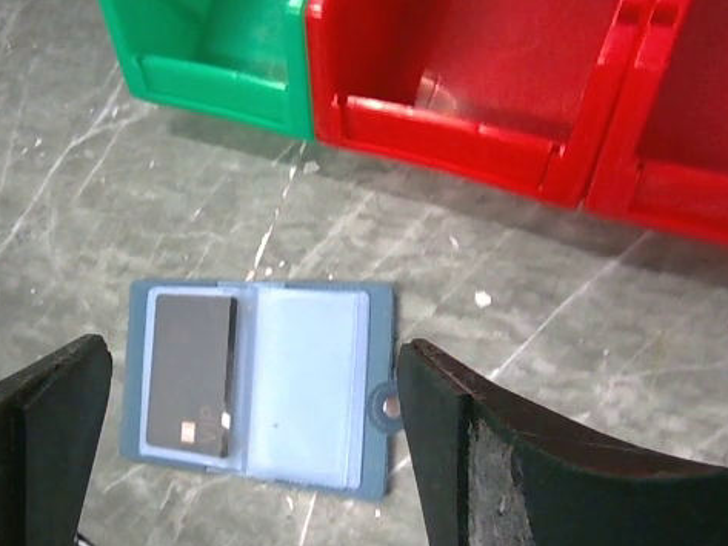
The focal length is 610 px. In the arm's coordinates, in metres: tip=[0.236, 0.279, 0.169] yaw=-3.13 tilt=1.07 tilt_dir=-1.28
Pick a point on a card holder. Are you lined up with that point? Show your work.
Card holder: at (303, 362)
Where the gripper would land if lowered straight down: (420, 347)
Gap right in the picture ≈ -0.058 m
Gap up in the picture ≈ -0.007 m
Picture right, in the arm's axes = (cos(yaw), sin(yaw)) = (cos(-3.13), sin(-3.13)) = (-1.000, -0.012)
Picture up, in the arm's axes = (-sin(yaw), cos(yaw)) = (0.012, -1.000)
Move = gap right × picture right + gap up × picture up = -0.058 × (-1.000, -0.012) + (-0.007) × (0.012, -1.000) = (0.058, 0.008) m
New position = tip + move = (0.236, 0.279) + (0.058, 0.008) = (0.294, 0.287) m
Distance to move = √(0.058² + 0.008²) = 0.059 m
Lined up (within 0.02 m)? 0.059 ≥ 0.02, so no
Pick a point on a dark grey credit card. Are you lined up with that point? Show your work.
Dark grey credit card: at (191, 372)
Where the gripper would land if lowered straight down: (420, 347)
Gap right in the picture ≈ -0.123 m
Gap up in the picture ≈ -0.014 m
Picture right, in the arm's axes = (cos(yaw), sin(yaw)) = (cos(-3.13), sin(-3.13)) = (-1.000, -0.012)
Picture up, in the arm's axes = (-sin(yaw), cos(yaw)) = (0.012, -1.000)
Move = gap right × picture right + gap up × picture up = -0.123 × (-1.000, -0.012) + (-0.014) × (0.012, -1.000) = (0.123, 0.015) m
New position = tip + move = (0.236, 0.279) + (0.123, 0.015) = (0.359, 0.294) m
Distance to move = √(0.123² + 0.015²) = 0.124 m
Lined up (within 0.02 m)? 0.124 ≥ 0.02, so no
